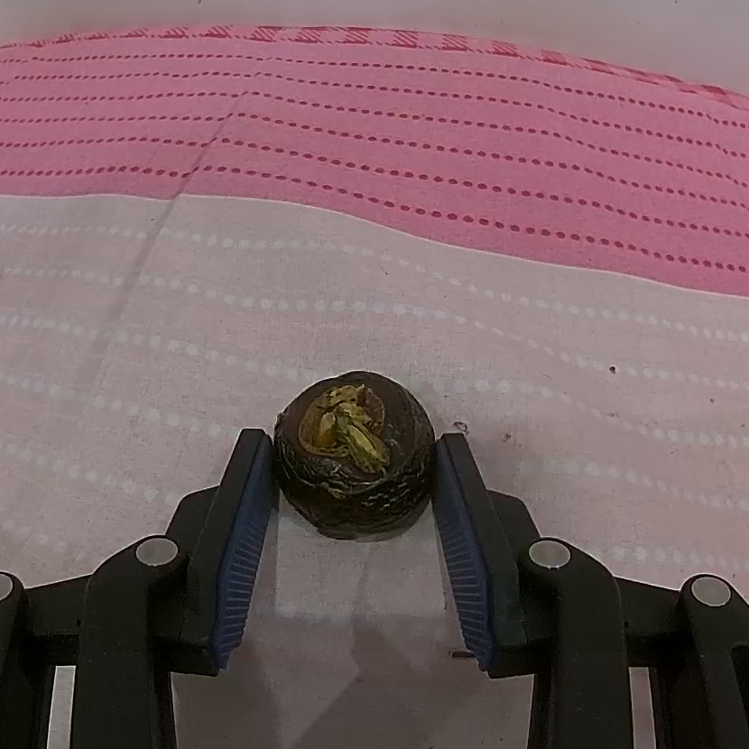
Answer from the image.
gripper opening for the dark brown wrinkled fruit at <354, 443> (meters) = 0.033
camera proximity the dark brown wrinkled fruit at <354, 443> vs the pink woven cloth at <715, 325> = dark brown wrinkled fruit
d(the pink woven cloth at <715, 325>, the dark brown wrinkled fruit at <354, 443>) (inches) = 5.1
